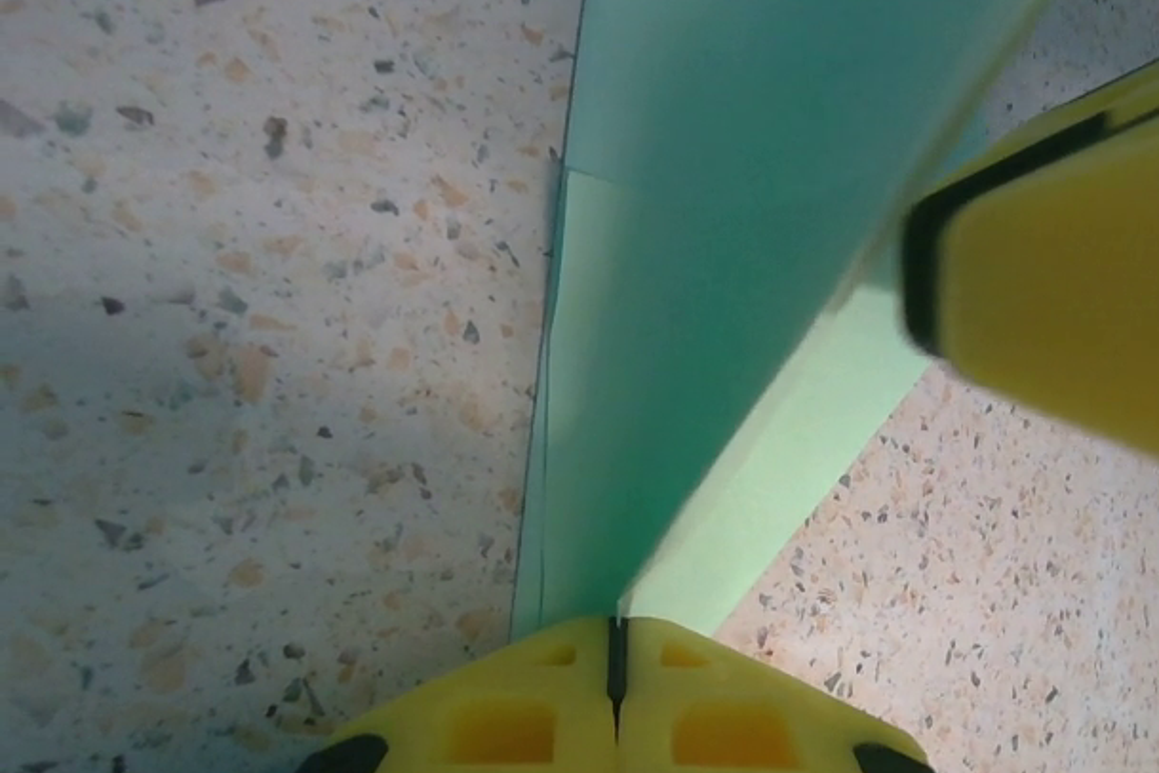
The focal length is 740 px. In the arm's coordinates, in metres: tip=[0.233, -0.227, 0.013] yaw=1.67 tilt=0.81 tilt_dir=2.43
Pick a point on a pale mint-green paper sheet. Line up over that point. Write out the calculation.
Pale mint-green paper sheet: pixel (781, 80)
Spot straight below the gripper: (594, 647)
Gap right in the picture ≈ 0.029 m
Gap up in the picture ≈ 0.082 m
Picture right, in the arm's axes = (cos(yaw), sin(yaw)) = (cos(1.67), sin(1.67)) = (-0.099, 0.995)
Picture up, in the arm's axes = (-sin(yaw), cos(yaw)) = (-0.995, -0.099)
Move = gap right * picture right + gap up * picture up = 0.029 * (-0.099, 0.995) + 0.082 * (-0.995, -0.099) = (-0.084, 0.021) m
New position = tip + move = (0.233, -0.227) + (-0.084, 0.021) = (0.149, -0.206) m
Distance to move = sqrt((-0.084)^2 + 0.021^2) = 0.087 m
Lined up already (within 0.02 m)? 0.087 >= 0.02, so no
